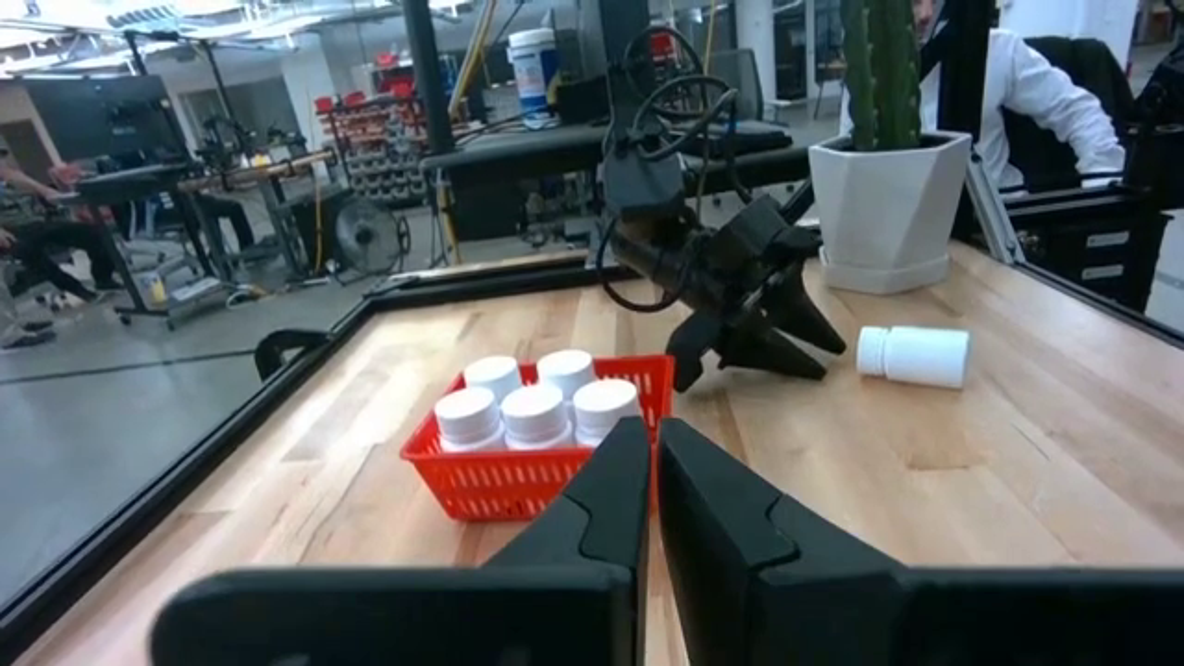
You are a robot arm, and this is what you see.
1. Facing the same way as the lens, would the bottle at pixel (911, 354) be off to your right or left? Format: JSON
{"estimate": "right"}
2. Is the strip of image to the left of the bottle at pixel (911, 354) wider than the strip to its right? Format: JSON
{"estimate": "yes"}
